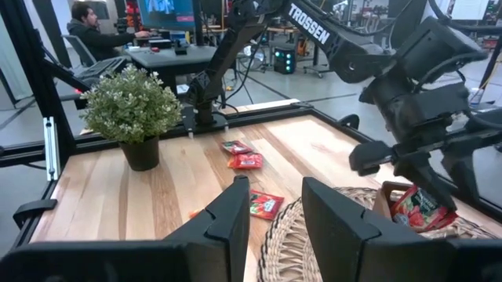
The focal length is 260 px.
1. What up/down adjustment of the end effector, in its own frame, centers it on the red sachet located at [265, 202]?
21.5 cm down
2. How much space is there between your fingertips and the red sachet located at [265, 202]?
37.6 cm
